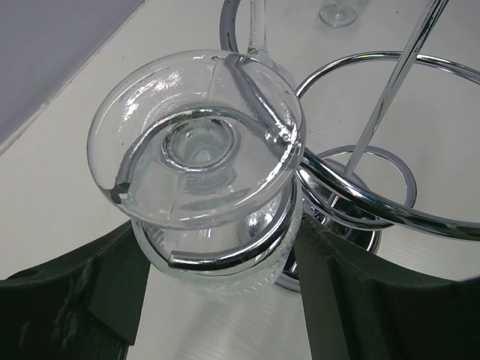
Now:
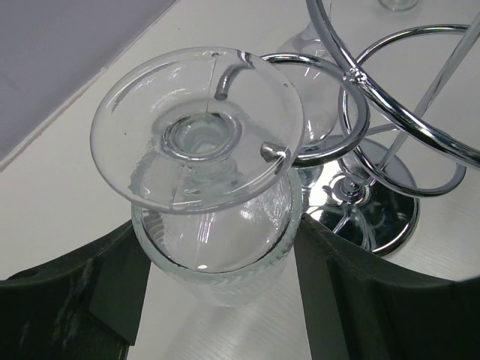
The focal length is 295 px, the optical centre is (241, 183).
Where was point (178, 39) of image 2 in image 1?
[123, 68]
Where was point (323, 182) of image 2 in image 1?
hidden
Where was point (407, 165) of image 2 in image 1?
[365, 179]
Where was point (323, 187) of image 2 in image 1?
hidden
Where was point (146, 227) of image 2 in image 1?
on the gripper
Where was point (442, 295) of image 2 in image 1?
on the gripper
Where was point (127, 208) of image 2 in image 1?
hidden
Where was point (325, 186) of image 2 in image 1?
hidden
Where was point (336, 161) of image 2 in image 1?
hidden
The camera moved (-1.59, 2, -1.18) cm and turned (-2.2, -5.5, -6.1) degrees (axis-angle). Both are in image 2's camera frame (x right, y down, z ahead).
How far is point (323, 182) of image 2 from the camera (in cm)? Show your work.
Same point in image 1: hidden, so can't triangulate
Estimated depth ≈ 31.0 cm
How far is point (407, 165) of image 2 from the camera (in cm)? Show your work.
Same point in image 1: (365, 179)
Lens distortion: small
Corrected for the turn = (365, 179) rotated by (2.2, 5.5, 6.1) degrees = (400, 183)
Disparity in y = 183 - 165 = 18 px
Pixels from centre = 183 - 183 = 0 px
Depth = (focal length × move down - pixels from centre × move ahead) / disparity = (295 × 2 - 0 × (-1.18)) / 18 = (590 - 0) / 18 = 590 / 18 = 32.8 cm
